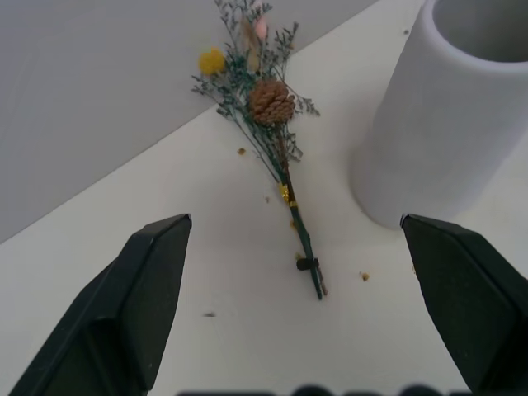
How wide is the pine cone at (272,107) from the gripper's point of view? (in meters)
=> 0.036
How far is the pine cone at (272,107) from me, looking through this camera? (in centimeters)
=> 25.9
